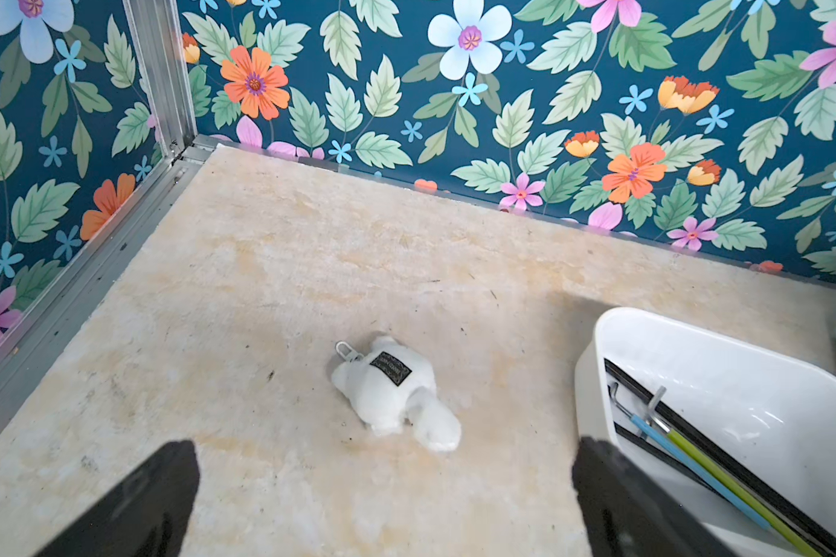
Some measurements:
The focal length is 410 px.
In camera coordinates, the small white plush toy at pixel x=397, y=394 has a depth of 29.7 centimeters.
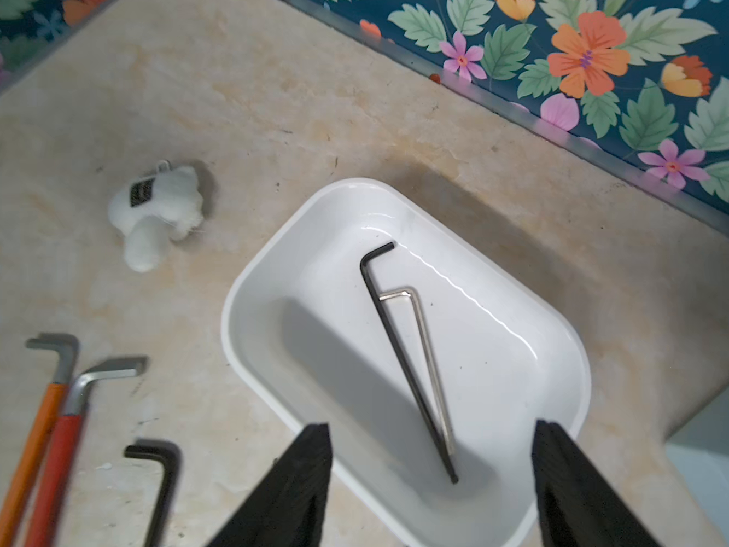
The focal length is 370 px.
In camera coordinates, the box at pixel x=244, y=289 has a depth of 26.2 centimeters.
